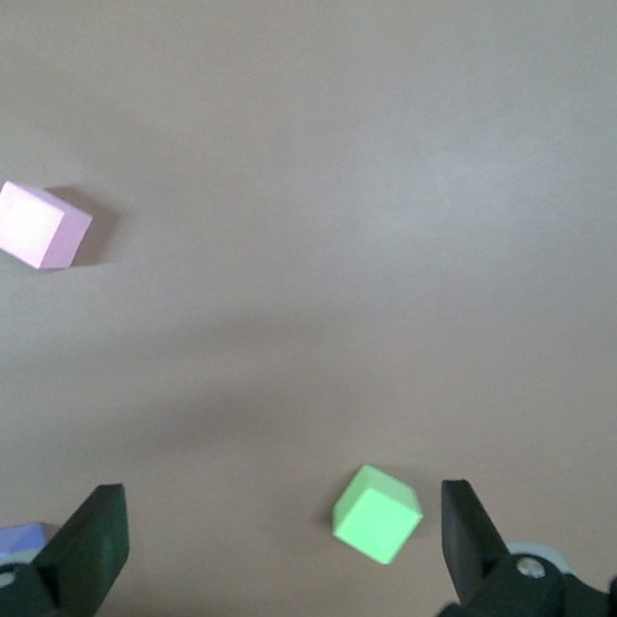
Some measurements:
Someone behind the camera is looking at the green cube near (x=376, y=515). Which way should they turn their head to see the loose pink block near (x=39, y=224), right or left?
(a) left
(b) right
a
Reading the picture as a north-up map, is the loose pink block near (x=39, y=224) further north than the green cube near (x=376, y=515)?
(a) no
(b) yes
b
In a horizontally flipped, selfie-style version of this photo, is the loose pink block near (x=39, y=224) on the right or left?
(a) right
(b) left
a
